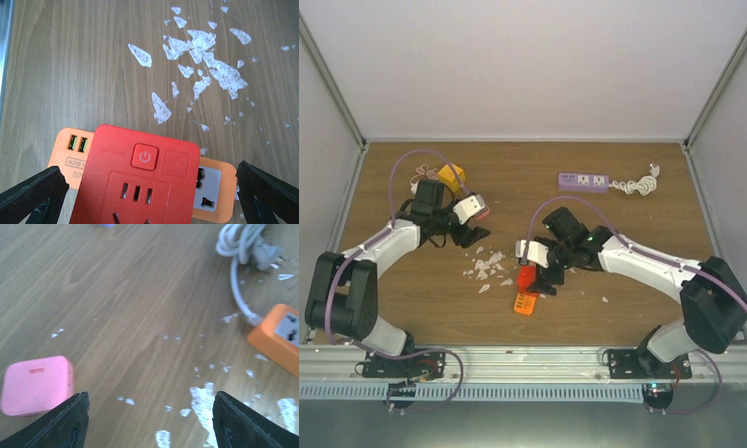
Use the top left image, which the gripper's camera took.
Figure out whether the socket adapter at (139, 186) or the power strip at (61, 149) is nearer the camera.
Of the power strip at (61, 149) and the socket adapter at (139, 186), the shallower in depth is the socket adapter.

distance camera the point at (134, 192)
In camera coordinates, the point at (134, 192) has a depth of 3.6 in.

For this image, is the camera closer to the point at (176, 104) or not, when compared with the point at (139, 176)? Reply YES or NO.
NO

